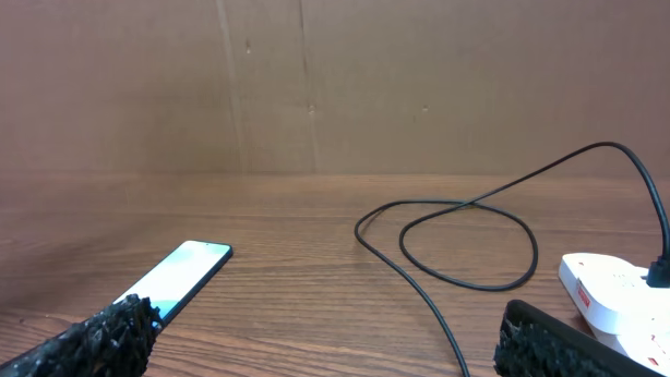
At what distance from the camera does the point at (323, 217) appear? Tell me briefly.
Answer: 515 millimetres, roughly.
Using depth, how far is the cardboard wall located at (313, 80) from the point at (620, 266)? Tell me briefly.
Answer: The distance is about 477 millimetres.
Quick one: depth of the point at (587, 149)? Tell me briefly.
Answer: Somewhere near 555 millimetres.
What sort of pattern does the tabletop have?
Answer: It has a brown wood grain with streaky lines.
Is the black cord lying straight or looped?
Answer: looped
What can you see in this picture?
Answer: A flat, dark-edged object with a pale top and a white device with a black cord sit on a wooden surface in front of a plain brown backdrop, with dark gripper fingers at the bottom.
